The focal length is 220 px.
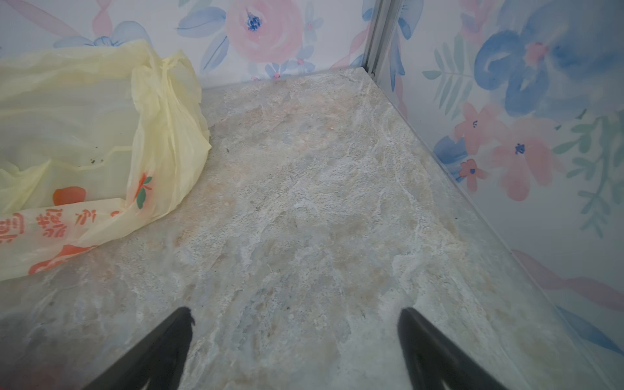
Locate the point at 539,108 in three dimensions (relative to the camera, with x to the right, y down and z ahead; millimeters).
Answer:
(276, -93, 251)

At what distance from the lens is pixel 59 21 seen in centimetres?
33.4

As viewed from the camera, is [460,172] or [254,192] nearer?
[254,192]

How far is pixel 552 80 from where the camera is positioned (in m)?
0.237

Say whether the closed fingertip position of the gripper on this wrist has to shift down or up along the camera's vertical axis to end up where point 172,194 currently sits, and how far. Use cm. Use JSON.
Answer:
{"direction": "up", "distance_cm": 5.1}

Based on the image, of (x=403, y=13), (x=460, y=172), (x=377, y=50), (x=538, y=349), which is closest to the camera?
(x=538, y=349)

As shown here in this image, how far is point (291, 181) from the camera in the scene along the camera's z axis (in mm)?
318

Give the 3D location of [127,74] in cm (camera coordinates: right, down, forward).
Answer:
(-21.2, -13.9, 26.9)

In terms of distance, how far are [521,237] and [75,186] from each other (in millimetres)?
629

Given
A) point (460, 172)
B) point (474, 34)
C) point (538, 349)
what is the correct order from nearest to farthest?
point (538, 349)
point (474, 34)
point (460, 172)

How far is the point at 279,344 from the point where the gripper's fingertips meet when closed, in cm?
14.9

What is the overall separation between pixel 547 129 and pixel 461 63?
0.144 m

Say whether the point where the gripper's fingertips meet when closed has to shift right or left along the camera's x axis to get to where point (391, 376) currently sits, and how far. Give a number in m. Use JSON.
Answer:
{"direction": "right", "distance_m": 0.085}

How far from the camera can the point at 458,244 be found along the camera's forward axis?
26.9 cm

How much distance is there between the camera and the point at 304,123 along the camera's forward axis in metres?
0.384

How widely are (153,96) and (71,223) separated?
0.525 ft

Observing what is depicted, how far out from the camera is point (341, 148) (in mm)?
353

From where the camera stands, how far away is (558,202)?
25.2 centimetres

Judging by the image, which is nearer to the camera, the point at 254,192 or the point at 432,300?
the point at 432,300

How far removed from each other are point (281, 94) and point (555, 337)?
0.480m

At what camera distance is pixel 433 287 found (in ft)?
0.798

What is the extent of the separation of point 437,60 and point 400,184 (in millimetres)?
216

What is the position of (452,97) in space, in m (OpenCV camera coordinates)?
(0.246, -0.146, 0.352)

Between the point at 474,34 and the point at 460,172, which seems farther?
the point at 460,172

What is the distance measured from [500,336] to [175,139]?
406 millimetres

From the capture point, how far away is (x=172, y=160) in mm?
270

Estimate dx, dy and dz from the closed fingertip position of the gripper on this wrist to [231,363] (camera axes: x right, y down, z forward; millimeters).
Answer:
(-65, 98, 112)
